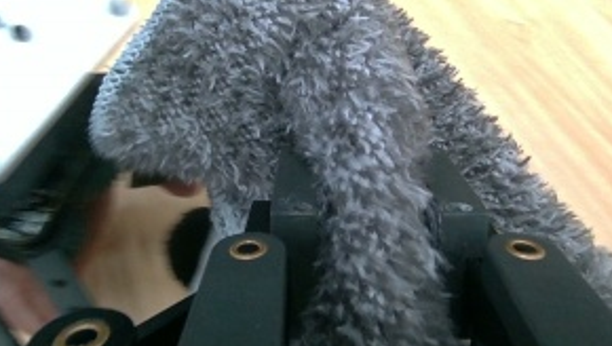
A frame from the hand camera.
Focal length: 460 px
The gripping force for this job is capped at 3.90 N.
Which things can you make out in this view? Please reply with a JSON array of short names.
["fuzzy grey cloth", "black gripper jaws", "light wood surface", "white object", "black object with metal parts"]
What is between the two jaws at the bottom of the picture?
A fuzzy grey cloth
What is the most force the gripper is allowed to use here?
The gripping force is capped at 3.90 N.
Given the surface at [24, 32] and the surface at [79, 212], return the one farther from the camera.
surface at [79, 212]
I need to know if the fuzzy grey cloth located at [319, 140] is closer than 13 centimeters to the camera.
Yes.
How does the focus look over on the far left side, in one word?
Blurry
